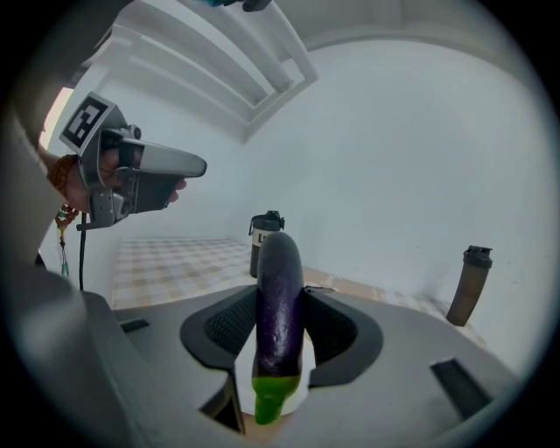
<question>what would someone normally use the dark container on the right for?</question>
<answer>It looks like a bottle or shaker, normally used for holding drinks.</answer>
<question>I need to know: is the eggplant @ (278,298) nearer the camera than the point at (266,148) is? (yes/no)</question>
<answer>yes</answer>
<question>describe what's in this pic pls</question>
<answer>A gripper holds a purple eggplant with a green end, with a checkered surface, two bottles, white walls and a hand holding another gripper device in the background.</answer>
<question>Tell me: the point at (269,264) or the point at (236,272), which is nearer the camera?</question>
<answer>point at (269,264)</answer>
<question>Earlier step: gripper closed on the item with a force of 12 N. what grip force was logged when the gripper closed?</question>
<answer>The logged grip force was 12 N.</answer>
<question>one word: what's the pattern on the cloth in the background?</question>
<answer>Checkered</answer>
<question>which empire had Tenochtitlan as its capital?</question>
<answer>The Aztec Empire</answer>
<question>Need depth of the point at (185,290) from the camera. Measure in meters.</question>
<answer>0.243</answer>
